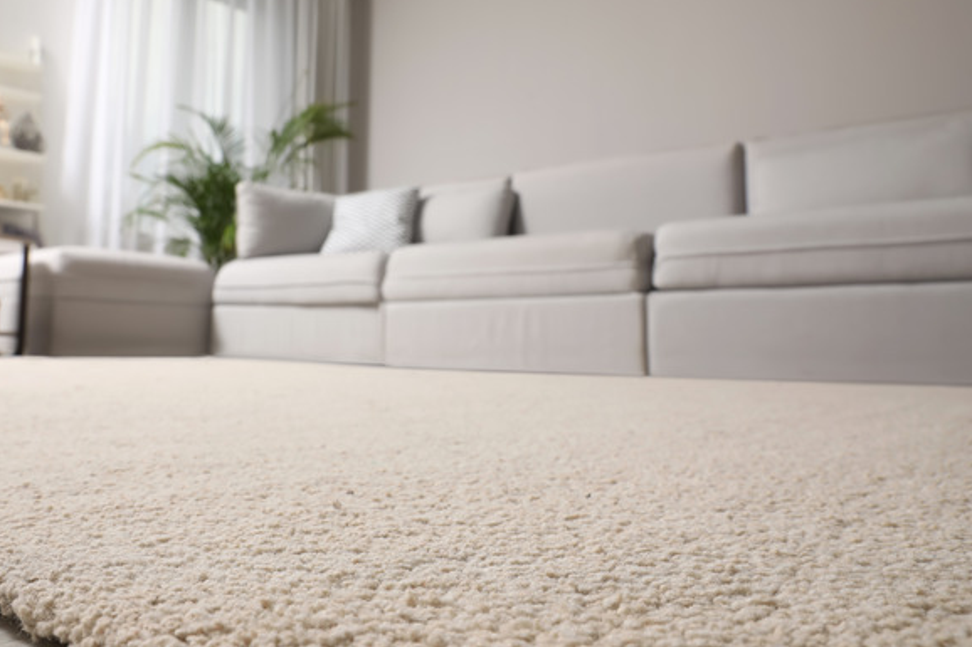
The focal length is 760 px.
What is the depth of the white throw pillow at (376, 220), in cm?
312.3
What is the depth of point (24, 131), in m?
3.643
